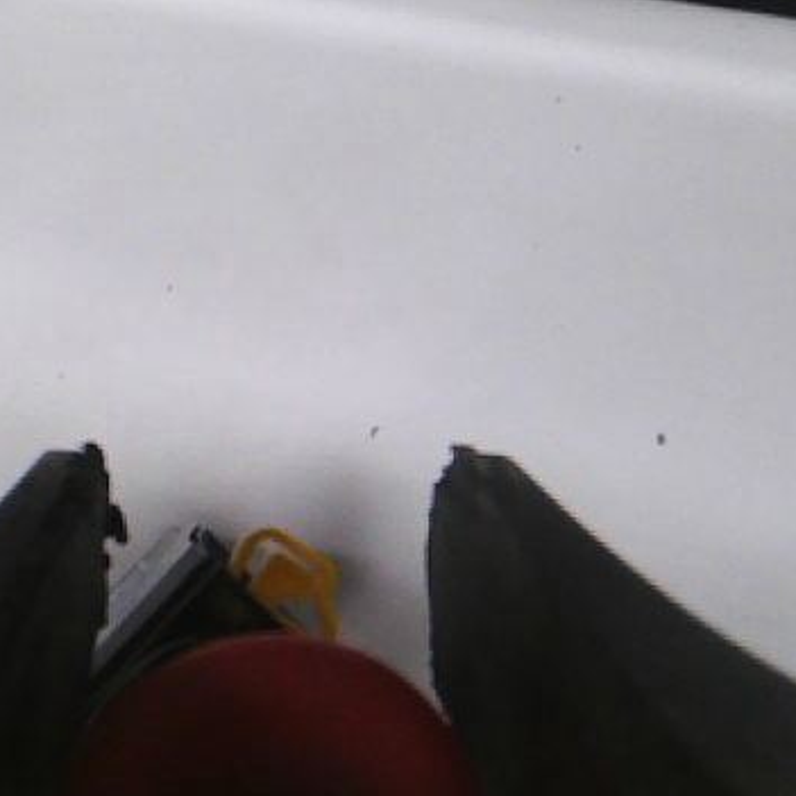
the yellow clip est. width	1.1 centimeters
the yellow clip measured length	1.8 centimeters
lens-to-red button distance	10.2 centimeters
